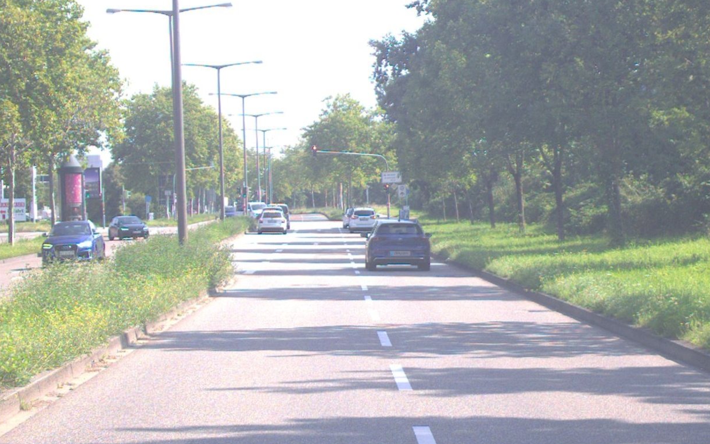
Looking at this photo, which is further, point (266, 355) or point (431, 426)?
point (266, 355)

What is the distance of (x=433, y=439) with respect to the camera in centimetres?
1344

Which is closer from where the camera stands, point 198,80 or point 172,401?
point 172,401

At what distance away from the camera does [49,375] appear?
16404 mm

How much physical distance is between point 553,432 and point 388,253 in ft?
134

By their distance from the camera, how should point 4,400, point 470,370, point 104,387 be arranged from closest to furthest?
point 4,400, point 104,387, point 470,370

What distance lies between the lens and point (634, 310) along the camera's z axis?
26700mm

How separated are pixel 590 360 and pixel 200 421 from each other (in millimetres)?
7049

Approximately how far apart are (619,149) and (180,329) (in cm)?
3184

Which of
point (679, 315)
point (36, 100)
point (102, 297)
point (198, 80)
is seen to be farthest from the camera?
point (36, 100)

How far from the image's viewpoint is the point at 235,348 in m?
22.6

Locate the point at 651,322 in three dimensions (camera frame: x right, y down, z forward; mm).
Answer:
(3699, 1253, 24848)

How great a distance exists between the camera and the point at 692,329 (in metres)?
22.2

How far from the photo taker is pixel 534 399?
1637 cm

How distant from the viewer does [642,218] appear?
222 ft

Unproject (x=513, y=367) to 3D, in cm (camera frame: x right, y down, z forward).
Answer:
(159, 144, 1986)

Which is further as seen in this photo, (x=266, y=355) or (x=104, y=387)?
(x=266, y=355)

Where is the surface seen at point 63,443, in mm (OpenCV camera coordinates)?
(-1947, 1465, 13279)

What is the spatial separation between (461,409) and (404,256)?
3917 centimetres

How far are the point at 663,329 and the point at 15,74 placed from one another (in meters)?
48.3

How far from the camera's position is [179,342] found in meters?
23.5

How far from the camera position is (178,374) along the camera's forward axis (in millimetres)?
18890

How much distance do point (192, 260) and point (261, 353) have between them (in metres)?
13.9
